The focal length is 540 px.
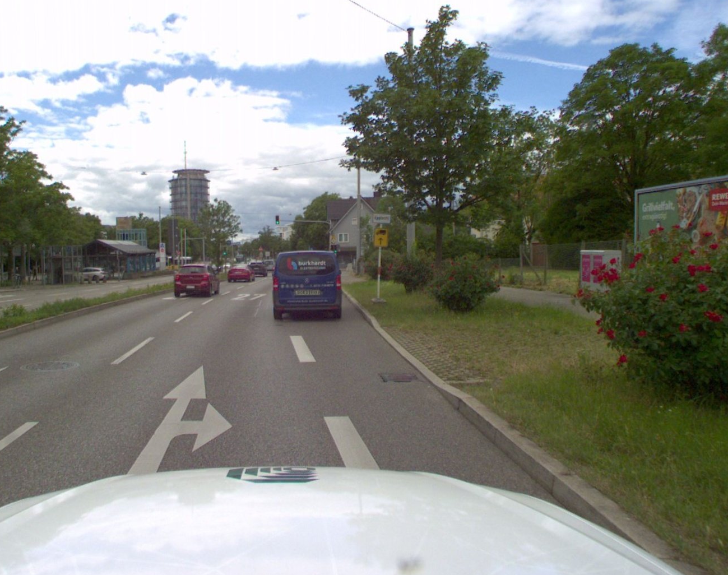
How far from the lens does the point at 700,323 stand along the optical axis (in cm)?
529

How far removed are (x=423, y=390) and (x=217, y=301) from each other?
15.7m

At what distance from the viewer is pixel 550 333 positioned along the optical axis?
11.2 m

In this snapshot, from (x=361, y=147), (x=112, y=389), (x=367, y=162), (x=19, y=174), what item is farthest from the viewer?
(x=19, y=174)

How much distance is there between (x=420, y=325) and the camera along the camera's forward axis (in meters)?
12.5

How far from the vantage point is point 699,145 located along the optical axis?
38.2m

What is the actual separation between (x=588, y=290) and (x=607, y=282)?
27 cm

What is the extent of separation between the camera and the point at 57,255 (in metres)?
43.8

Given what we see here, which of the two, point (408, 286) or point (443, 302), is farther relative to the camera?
point (408, 286)

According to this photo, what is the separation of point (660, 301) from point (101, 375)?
6.43 metres

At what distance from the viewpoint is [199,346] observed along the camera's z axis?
9668mm

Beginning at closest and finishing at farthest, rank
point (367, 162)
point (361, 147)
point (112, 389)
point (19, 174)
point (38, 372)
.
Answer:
point (112, 389), point (38, 372), point (367, 162), point (361, 147), point (19, 174)

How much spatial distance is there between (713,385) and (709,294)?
1.02m

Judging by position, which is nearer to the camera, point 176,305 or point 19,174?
point 176,305

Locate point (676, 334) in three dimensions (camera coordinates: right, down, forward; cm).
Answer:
(262, 39, 534)

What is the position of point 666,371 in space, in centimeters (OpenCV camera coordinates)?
(279, 77, 589)

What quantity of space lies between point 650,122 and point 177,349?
3870 centimetres

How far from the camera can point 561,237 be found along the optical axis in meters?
45.3

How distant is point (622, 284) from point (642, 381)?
54.6 inches

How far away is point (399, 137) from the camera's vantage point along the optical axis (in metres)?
16.6

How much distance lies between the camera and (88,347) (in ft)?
30.5

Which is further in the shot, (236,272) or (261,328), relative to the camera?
(236,272)

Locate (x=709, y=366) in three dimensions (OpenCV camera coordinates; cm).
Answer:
(291, 66, 541)
